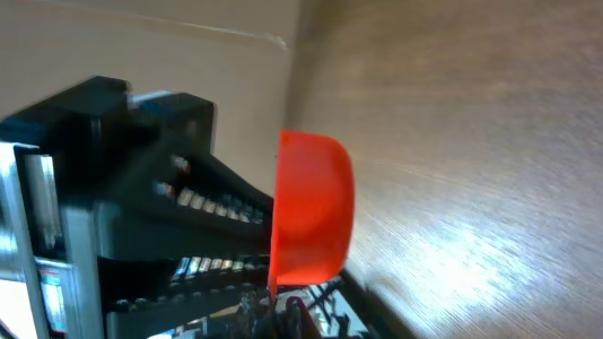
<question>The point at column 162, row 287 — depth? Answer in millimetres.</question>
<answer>133 mm.</answer>
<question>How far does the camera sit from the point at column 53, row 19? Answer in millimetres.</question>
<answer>683 mm.</answer>
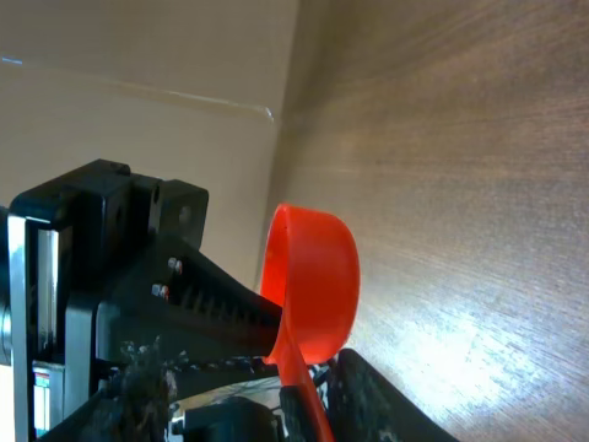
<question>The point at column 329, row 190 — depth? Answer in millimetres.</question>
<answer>545 mm.</answer>
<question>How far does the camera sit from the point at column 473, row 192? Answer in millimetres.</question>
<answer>298 mm.</answer>
